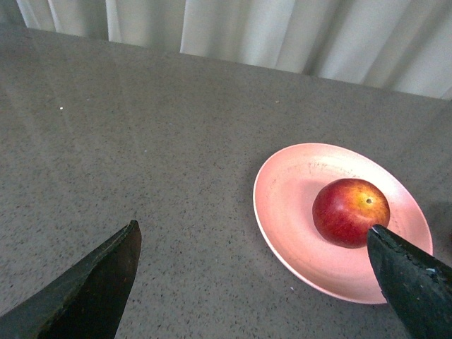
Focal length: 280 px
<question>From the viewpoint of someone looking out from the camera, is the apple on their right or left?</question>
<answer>right</answer>
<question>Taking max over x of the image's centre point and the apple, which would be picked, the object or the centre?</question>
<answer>the object</answer>
